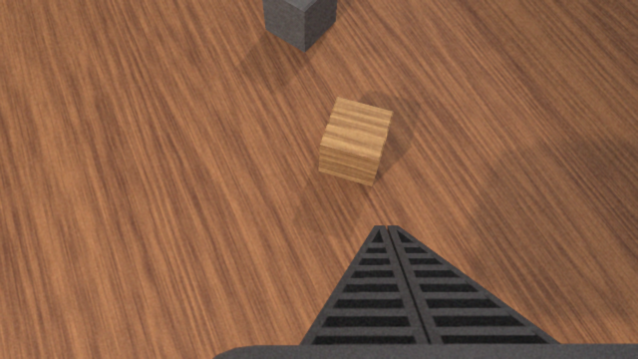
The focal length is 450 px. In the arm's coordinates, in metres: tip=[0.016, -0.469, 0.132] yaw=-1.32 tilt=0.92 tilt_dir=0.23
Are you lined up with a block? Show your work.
Block: at (299, 20)
Where the gripper would land if lowered vertically: (353, 305)
Gap right in the image ≈ -0.031 m
Gap up in the image ≈ 0.181 m
Image right, in the arm's axes = (cos(yaw), sin(yaw)) = (cos(-1.32), sin(-1.32)) = (0.248, -0.969)
Image up, in the arm's axes = (-sin(yaw), cos(yaw)) = (0.969, 0.248)
Move = gap right · image right + gap up · image up = -0.031 · (0.248, -0.969) + 0.181 · (0.969, 0.248) = (0.168, 0.075) m
Target = tip + move = (0.016, -0.469) + (0.168, 0.075) = (0.184, -0.394) m
Length of the move = √(0.168² + 0.075²) = 0.184 m
Lined up (within 0.02 m)? 0.184 ≥ 0.02, so no
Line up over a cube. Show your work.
Cube: at (354, 141)
Where the gripper would land if lowered vertically: (353, 305)
Gap right in the image ≈ 0.001 m
Gap up in the image ≈ 0.084 m
Image right, in the arm's axes = (cos(yaw), sin(yaw)) = (cos(-1.32), sin(-1.32)) = (0.248, -0.969)
Image up, in the arm's axes = (-sin(yaw), cos(yaw)) = (0.969, 0.248)
Move = gap right · image right + gap up · image up = 0.001 · (0.248, -0.969) + 0.084 · (0.969, 0.248) = (0.082, 0.020) m
Target = tip + move = (0.016, -0.469) + (0.082, 0.020) = (0.098, -0.449) m
Length of the move = √(0.082² + 0.020²) = 0.084 m
Already lined up (within 0.02 m)? 0.084 ≥ 0.02, so no
